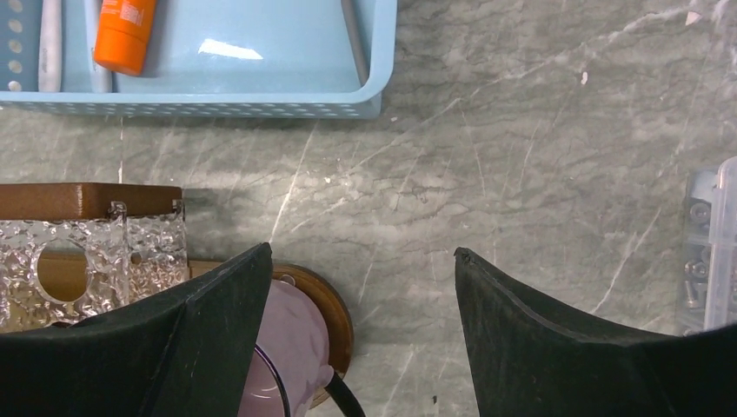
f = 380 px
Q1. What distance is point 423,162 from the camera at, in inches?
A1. 10 inches

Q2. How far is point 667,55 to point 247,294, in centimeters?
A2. 29 centimeters

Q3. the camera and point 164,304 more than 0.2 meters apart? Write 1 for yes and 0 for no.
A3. 0

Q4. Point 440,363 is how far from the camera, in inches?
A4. 10 inches

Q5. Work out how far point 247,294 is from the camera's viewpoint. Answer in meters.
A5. 0.12 meters

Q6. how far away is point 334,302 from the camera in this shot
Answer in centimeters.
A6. 24 centimeters

